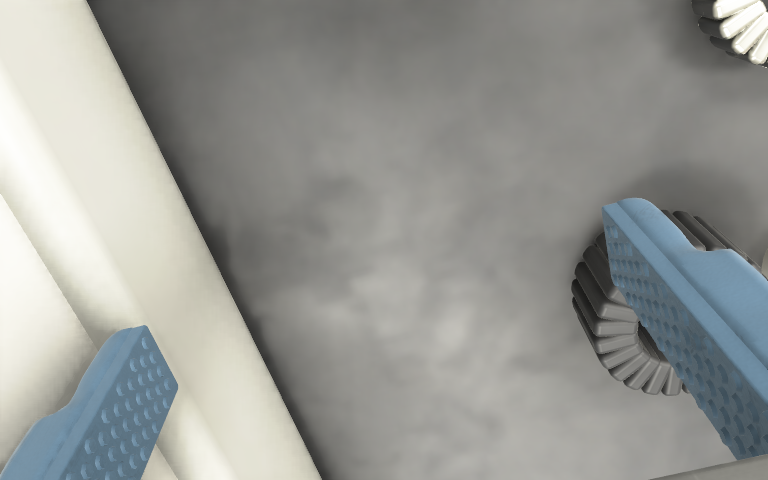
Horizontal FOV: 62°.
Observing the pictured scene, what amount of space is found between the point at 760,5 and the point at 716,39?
0.050 ft

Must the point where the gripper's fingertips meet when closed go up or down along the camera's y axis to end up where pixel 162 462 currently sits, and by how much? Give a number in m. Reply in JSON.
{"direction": "down", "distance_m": 0.044}

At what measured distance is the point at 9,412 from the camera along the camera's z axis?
12.5 cm

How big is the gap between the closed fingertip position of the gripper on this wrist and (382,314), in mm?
82

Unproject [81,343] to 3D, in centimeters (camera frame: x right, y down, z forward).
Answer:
(-7.1, 2.4, 15.2)

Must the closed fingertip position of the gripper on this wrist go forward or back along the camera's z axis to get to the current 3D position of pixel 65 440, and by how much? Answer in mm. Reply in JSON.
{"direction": "back", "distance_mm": 33}

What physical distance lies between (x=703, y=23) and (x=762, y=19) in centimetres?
1.5

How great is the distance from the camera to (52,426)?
4.90 inches

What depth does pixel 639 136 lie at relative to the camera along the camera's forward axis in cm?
20.6

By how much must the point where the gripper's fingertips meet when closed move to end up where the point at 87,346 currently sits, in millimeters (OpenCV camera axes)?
(-69, 11, 0)

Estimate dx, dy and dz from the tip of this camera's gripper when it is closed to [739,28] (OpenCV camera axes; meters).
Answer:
(0.099, -0.073, 0.023)

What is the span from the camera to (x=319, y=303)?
0.233 meters

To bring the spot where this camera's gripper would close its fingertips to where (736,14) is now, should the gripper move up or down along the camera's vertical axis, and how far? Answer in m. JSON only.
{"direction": "up", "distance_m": 0.076}

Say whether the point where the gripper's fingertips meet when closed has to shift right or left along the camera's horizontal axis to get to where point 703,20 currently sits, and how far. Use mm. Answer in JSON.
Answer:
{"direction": "right", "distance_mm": 94}

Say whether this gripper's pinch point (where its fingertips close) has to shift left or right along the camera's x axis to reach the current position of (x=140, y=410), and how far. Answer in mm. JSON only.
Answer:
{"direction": "left", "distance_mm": 52}

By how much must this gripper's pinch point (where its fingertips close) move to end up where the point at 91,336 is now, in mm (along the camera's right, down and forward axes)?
(-69, 9, 2)

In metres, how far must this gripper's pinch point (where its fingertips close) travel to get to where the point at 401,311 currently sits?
0.082

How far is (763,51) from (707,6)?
0.066 feet

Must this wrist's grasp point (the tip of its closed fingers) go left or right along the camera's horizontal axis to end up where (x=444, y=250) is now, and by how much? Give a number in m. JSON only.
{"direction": "right", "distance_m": 0.023}

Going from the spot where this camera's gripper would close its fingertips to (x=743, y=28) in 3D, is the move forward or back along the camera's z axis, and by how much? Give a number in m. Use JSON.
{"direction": "forward", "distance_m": 0.023}
